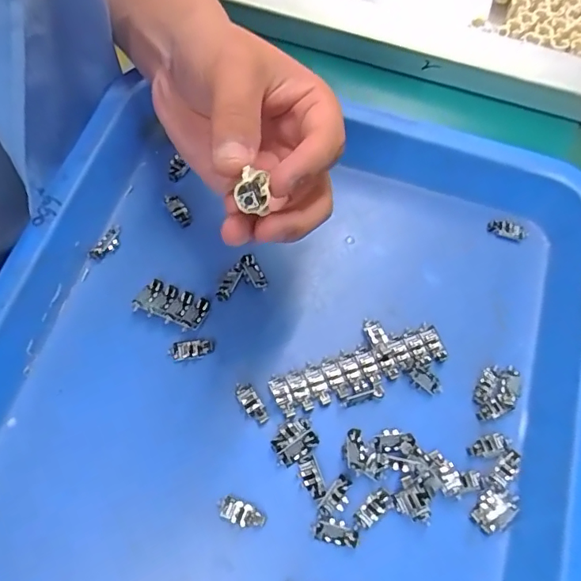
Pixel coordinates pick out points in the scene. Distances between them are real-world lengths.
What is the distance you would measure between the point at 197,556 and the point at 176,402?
0.083m

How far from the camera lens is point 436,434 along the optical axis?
0.300 meters

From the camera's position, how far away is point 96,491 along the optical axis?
0.943 feet

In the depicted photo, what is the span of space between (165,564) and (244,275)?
6.66 inches

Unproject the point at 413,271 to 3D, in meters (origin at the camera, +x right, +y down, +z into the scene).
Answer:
(0.083, -0.013, 0.352)

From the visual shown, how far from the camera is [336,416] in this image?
0.297 meters

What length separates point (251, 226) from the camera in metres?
0.216

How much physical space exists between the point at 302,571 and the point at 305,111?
23.2 centimetres

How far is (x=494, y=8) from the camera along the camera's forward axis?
450mm

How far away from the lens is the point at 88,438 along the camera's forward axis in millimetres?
297

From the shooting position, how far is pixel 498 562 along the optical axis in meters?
0.282

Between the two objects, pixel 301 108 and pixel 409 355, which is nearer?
pixel 301 108

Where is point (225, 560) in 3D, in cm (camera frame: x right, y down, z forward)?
(-3.4, 14.2, 27.0)

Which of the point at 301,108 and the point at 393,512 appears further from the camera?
the point at 393,512

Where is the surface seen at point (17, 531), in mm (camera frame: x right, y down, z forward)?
(-147, 130, 275)

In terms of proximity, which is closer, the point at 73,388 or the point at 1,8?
the point at 1,8

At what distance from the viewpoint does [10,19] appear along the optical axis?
211mm

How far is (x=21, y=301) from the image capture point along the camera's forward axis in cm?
29.4

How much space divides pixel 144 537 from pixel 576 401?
9.77 inches

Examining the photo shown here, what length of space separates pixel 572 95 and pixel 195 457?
14.71 inches

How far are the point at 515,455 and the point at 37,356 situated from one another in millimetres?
287

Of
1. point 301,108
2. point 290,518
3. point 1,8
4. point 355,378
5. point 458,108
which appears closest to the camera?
point 1,8

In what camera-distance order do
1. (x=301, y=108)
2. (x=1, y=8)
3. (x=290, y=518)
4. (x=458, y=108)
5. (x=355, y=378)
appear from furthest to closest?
(x=458, y=108) → (x=355, y=378) → (x=290, y=518) → (x=301, y=108) → (x=1, y=8)
